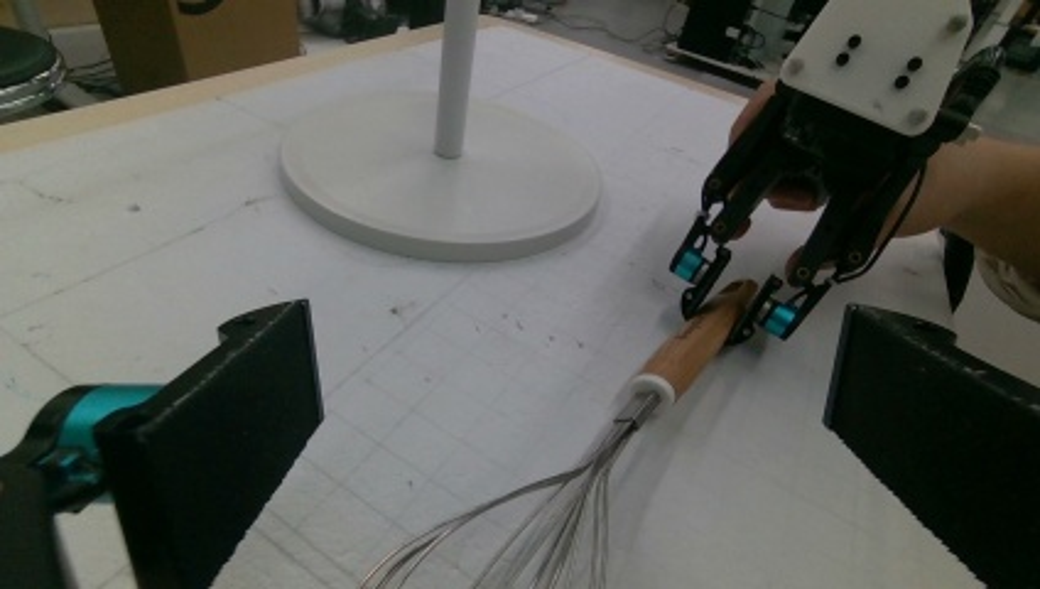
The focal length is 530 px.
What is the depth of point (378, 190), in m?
0.306
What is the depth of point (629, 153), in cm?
43.5
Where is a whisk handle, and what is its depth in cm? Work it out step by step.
Location: (688, 349)
Endpoints: (684, 327), (713, 357)
Size in the image = √((713 - 684)² + (357 - 327)²) = 42 px
Actual size ≈ 1.9 cm
Distance = focal length · actual size / size in the image = 530 · 1.9 / 42 = 24.0 cm
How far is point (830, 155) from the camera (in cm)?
23.5
